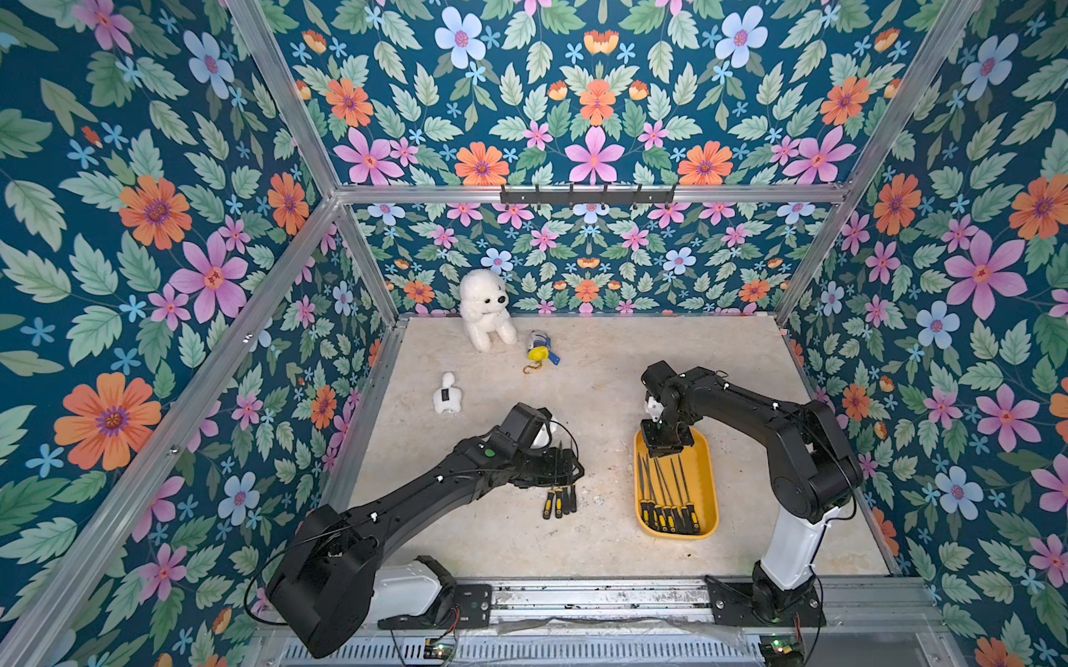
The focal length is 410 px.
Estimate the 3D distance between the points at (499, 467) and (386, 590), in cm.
20.5
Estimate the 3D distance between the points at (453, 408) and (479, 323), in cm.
23.6
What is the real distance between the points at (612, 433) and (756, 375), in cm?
43.9
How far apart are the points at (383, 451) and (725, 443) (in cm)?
80.6
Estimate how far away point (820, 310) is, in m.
1.090
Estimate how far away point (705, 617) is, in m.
0.746
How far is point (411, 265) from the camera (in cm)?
113.0
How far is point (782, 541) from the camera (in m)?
0.602
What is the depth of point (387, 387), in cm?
107.3
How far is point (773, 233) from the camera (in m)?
1.056
